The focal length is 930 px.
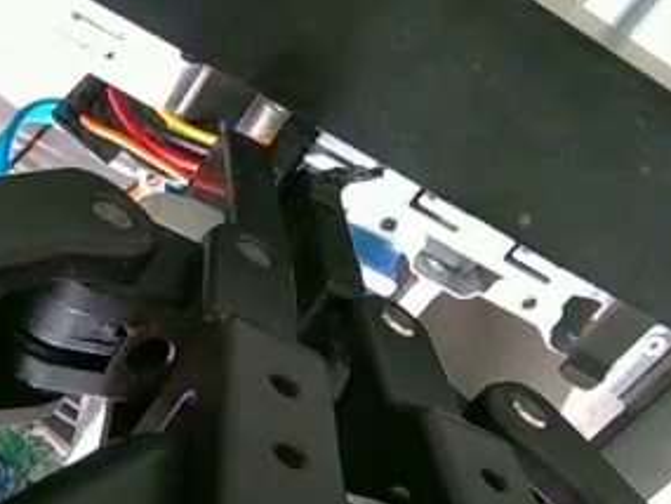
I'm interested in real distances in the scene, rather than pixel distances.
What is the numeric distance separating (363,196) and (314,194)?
0.060 feet

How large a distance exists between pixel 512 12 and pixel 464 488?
85 mm

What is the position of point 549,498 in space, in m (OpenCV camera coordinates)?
(0.025, 0.029, 0.115)

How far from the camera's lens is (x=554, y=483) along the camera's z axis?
0.114 meters

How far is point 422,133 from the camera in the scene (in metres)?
0.161

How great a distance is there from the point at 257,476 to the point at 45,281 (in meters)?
0.038

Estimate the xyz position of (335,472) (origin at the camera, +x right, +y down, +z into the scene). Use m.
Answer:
(0.000, 0.020, 0.084)

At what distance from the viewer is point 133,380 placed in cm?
11.2

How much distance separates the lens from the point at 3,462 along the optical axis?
38.6 cm

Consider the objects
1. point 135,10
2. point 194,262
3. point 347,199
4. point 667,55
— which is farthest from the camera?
point 667,55

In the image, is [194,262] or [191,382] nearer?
[191,382]

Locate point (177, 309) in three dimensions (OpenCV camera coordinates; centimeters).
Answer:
(-1.9, 0.7, 11.1)

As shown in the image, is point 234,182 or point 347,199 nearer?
point 234,182

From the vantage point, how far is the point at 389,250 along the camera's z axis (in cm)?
19.1

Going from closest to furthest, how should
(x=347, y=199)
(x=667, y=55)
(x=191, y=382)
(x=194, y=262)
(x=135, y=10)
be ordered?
1. (x=191, y=382)
2. (x=194, y=262)
3. (x=135, y=10)
4. (x=347, y=199)
5. (x=667, y=55)

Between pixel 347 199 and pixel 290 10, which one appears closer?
pixel 290 10

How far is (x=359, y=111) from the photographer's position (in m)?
0.158

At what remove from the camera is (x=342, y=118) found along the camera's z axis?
0.518 ft

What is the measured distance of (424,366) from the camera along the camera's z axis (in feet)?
0.403

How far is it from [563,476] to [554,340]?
0.299 ft

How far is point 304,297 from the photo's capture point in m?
0.134

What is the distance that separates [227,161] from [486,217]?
0.051 meters

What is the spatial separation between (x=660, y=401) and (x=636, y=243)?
4.0 centimetres
